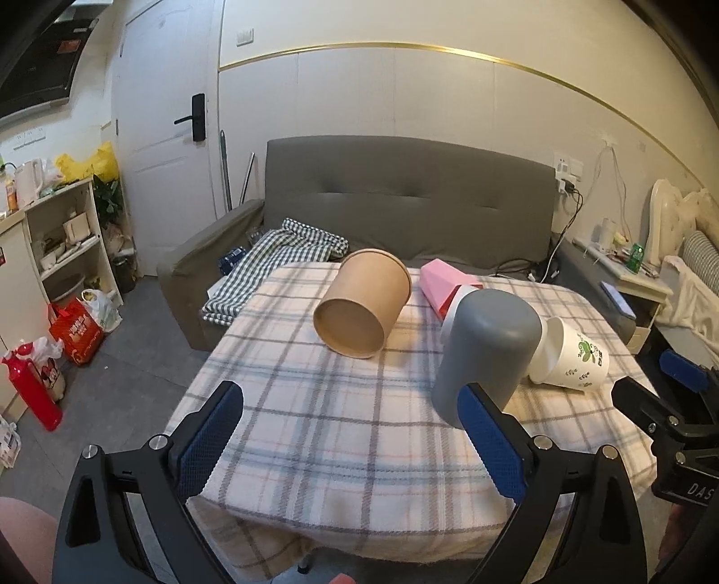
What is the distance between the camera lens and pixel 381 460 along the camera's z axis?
7.14 inches

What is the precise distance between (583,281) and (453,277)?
2.402 feet

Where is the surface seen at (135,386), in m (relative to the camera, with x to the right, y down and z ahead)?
(-0.832, 0.307, 0.811)

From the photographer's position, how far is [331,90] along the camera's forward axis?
2.772ft

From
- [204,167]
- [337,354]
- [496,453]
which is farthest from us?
[204,167]

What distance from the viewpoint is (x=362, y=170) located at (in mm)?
907

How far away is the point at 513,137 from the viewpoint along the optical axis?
0.799 metres

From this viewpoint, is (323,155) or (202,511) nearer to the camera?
(202,511)

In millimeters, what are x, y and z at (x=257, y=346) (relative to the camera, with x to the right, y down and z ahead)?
(-98, 42, 285)

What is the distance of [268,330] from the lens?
12.11 inches

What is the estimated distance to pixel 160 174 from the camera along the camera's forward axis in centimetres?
114.4

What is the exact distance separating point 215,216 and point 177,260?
2.234 ft

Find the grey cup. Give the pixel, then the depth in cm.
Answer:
(486, 351), 16.3 cm

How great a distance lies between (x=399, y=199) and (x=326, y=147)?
13.24 inches

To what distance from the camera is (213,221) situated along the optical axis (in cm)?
125.5

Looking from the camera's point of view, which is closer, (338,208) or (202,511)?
(202,511)

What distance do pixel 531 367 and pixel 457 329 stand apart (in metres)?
0.113

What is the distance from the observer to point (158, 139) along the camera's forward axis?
3.361 ft
